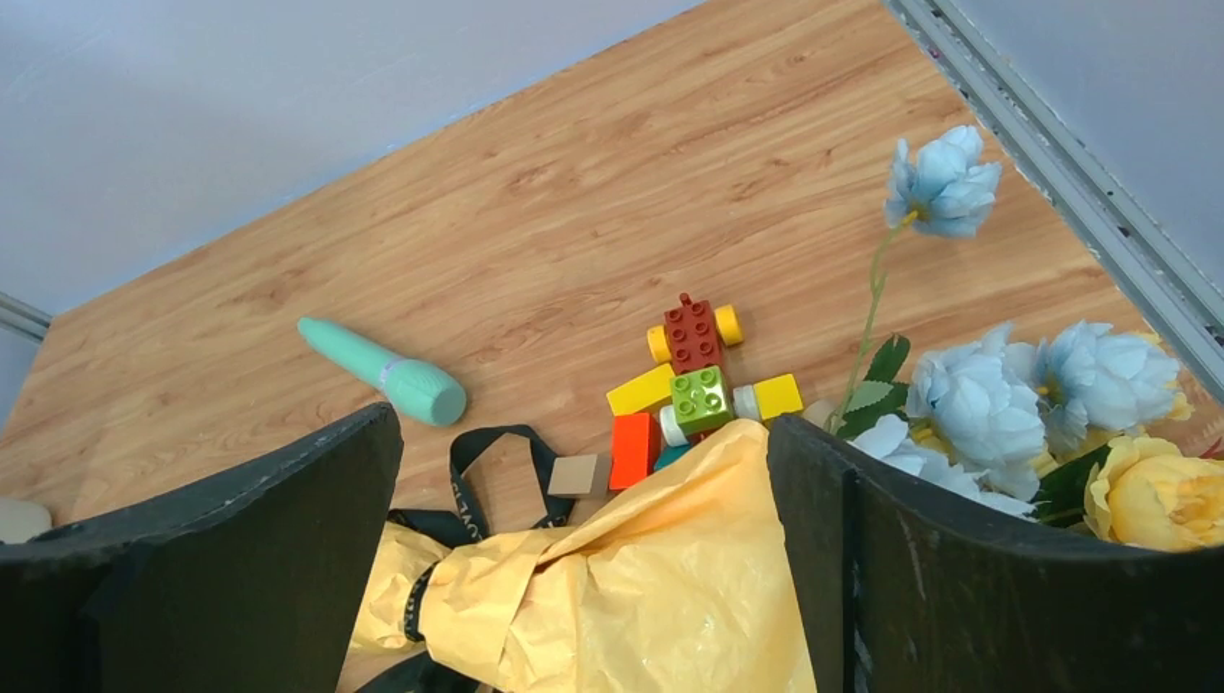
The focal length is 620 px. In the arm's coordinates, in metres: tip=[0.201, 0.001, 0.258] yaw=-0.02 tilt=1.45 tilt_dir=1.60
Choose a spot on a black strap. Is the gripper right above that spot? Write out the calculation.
Black strap: pixel (452, 530)
Going straight down, the gripper lands at: (721, 557)
Gap right in the picture ≈ -0.203 m
Gap up in the picture ≈ 0.053 m
Picture right, in the arm's axes = (cos(yaw), sin(yaw)) = (cos(-0.02), sin(-0.02)) = (1.000, -0.020)
Picture up, in the arm's axes = (-sin(yaw), cos(yaw)) = (0.020, 1.000)
Move = gap right · picture right + gap up · picture up = -0.203 · (1.000, -0.020) + 0.053 · (0.020, 1.000) = (-0.202, 0.057) m
New position = tip + move = (0.201, 0.001) + (-0.202, 0.057) = (-0.001, 0.058) m
Distance to move = √((-0.202)² + 0.057²) = 0.210 m
Lined up (within 0.02 m)? 0.210 ≥ 0.02, so no
